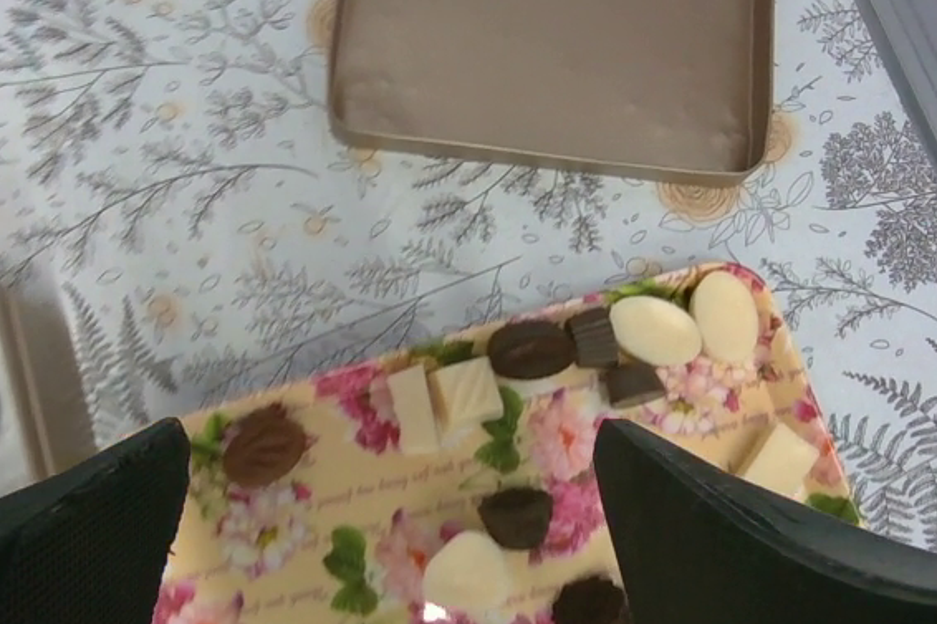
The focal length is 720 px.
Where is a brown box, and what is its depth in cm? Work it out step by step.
Position in the image: (573, 58)
Edges: (333, 56), (772, 66)
Apparent size = sqrt((772 - 333)**2 + (66 - 56)**2) = 439 px
Real size ~ 20.7 cm
Depth = focal length * real size / apparent size = 720 * 20.7 / 439 = 33.9 cm
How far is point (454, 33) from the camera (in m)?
0.34
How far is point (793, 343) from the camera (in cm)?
31.8
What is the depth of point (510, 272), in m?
0.32
